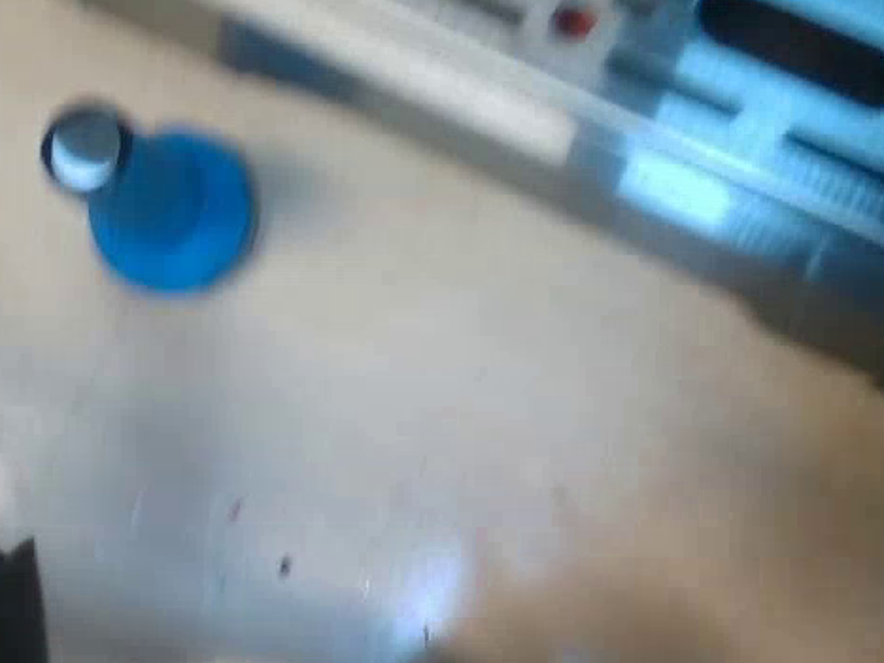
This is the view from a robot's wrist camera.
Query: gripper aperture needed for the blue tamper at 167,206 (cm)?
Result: 5.0 cm
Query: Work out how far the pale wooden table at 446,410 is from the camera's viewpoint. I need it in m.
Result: 0.347 m
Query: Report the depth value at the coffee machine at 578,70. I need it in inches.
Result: 11.6 in
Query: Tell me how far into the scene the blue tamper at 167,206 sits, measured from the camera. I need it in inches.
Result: 12.9 in
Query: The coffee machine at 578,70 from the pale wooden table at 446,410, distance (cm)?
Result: 10.9 cm
